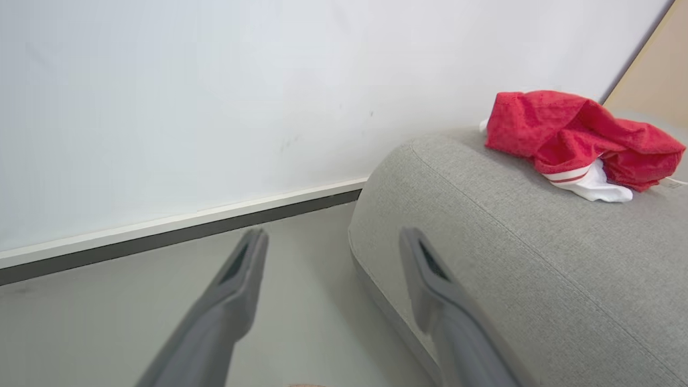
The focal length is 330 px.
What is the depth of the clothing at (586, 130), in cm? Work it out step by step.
Actual size ≈ 8.2 cm
Endpoints: (579, 168), (592, 100)
Size in the image = √((592 - 579)² + (168 - 100)²) = 69 px
Depth = focal length × actual size / size in the image = 330 × 8.2 / 69 = 39.2 cm
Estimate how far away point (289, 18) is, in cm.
50.0
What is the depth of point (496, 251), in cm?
38.0
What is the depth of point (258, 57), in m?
0.513
